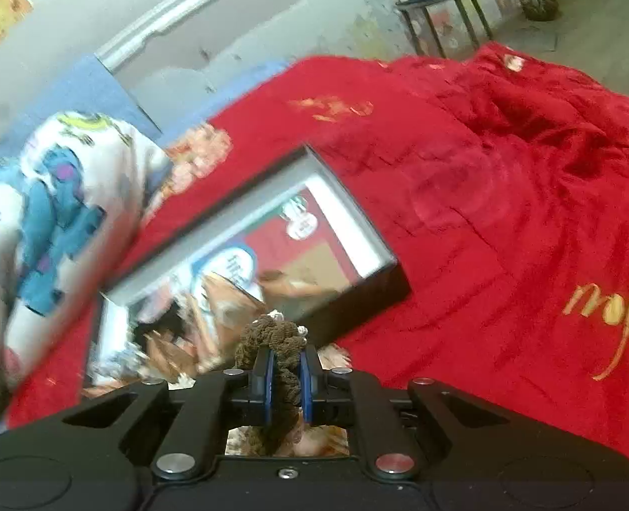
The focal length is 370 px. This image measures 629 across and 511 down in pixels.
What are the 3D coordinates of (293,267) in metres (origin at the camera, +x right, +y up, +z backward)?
(-0.018, -0.010, -0.324)

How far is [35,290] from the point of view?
45.7 centimetres

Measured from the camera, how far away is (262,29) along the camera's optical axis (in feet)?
3.79

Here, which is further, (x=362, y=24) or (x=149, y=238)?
(x=362, y=24)

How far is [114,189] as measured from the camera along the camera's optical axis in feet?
1.73

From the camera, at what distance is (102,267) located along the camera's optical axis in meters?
0.51

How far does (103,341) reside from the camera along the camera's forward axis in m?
0.38

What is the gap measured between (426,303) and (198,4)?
127.5 cm

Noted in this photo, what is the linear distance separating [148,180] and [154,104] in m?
0.65

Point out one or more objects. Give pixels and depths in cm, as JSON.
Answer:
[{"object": "brown knitted scrunchie", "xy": [272, 340], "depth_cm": 13.8}, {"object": "red blanket", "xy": [515, 209], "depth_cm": 23.9}]

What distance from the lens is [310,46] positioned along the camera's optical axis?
4.117ft

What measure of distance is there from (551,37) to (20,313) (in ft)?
7.21

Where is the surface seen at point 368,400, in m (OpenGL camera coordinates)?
(0.013, -0.033, -0.081)

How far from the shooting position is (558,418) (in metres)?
0.14

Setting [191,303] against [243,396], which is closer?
[243,396]

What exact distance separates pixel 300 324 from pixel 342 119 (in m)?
0.32

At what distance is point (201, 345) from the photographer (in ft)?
1.03

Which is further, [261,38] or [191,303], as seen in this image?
[261,38]
